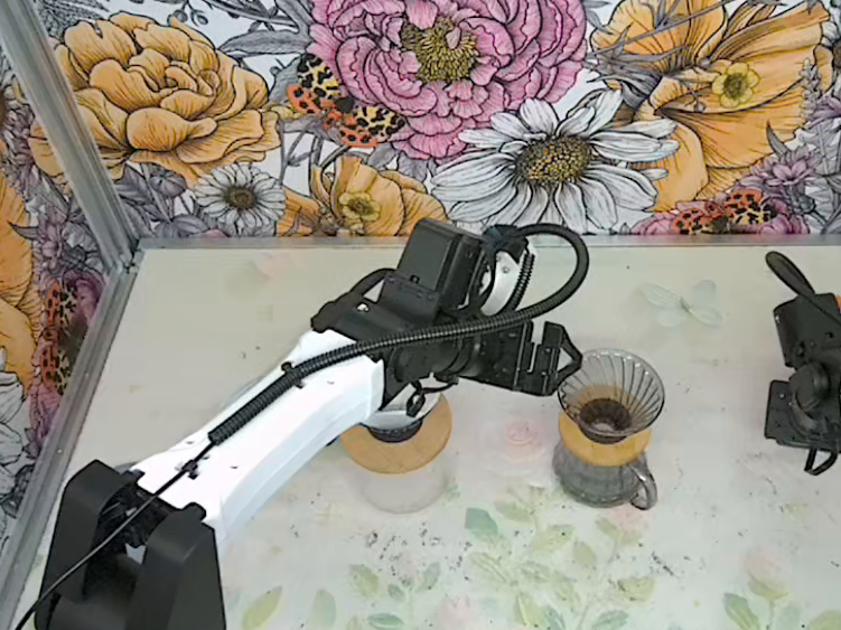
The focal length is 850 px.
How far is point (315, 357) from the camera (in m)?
0.579
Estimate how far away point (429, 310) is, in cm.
66.8
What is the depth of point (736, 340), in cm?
112.6
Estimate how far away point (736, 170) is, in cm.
118.6
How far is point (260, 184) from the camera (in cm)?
121.0
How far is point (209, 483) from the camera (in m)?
0.491
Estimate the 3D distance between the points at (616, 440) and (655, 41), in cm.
48.9
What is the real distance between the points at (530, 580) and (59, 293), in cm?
71.9
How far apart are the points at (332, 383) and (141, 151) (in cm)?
74.6
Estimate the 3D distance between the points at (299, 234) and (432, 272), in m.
0.657
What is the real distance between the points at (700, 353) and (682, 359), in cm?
2.5
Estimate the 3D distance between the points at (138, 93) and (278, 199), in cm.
23.1
